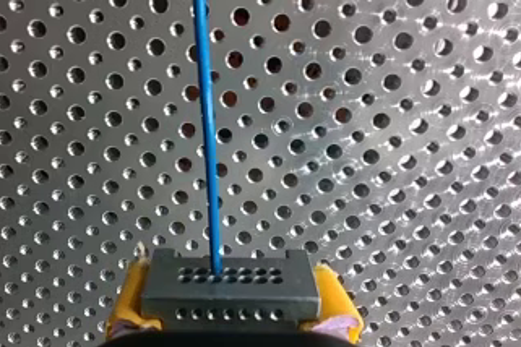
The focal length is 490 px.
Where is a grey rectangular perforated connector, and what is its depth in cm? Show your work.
Location: (262, 295)
Opposite edges: (145, 290), (315, 290)
Size in the image = 315 - 145 = 170 px
Physical size ≈ 4.0 cm
Distance = focal length × physical size / size in the image = 490 × 4.0 / 170 = 11.5 cm
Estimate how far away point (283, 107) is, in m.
0.26
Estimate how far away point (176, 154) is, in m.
0.27
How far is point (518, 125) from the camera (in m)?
0.26
